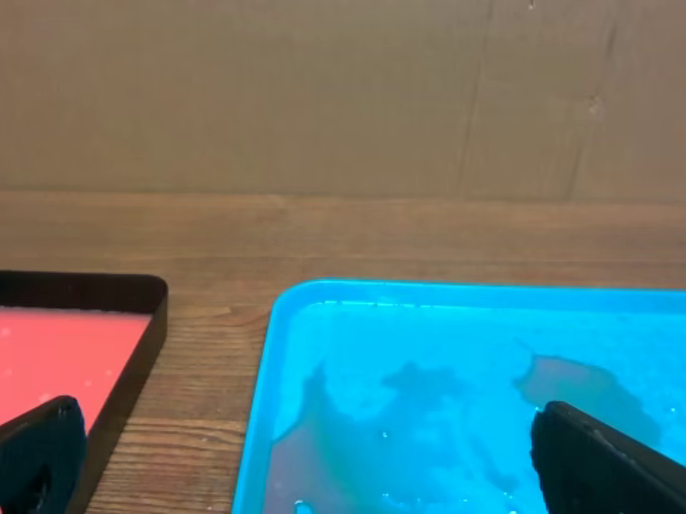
Prompt: From the viewpoint of this shot, is pixel (396, 23) under 130 cm away? Write 1 for yes and 0 for no.
Response: 1

Prompt: From where the camera stands, is pixel (246, 273) or pixel (340, 217) closer?
Response: Pixel (246, 273).

Prompt: Is pixel (195, 197) or is pixel (603, 363) the farther one from the camera?
Response: Pixel (195, 197).

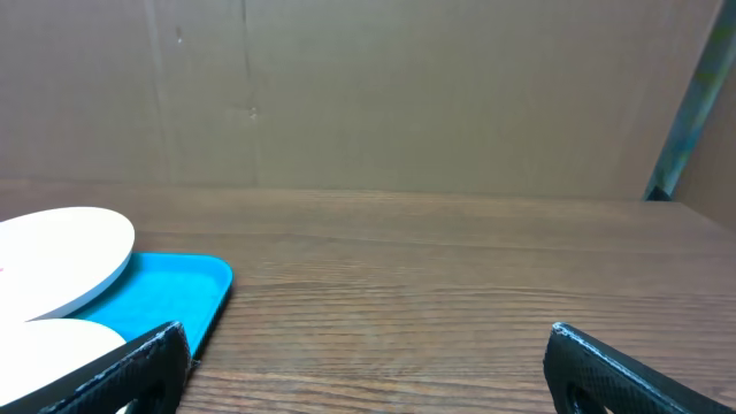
Prompt: From the viewpoint of this shot, is pixel (214, 21) under 30 cm away? Write 1 for yes and 0 for no.
Response: 0

Prompt: From where the camera stands, is pixel (722, 132) or pixel (406, 342) closer?
Response: Pixel (406, 342).

